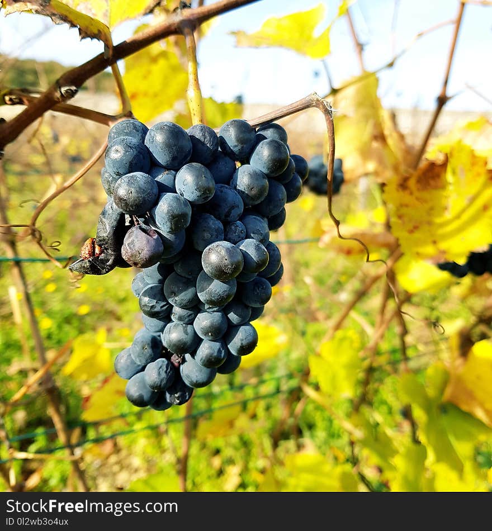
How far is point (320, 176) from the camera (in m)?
0.429
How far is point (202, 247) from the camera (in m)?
0.183
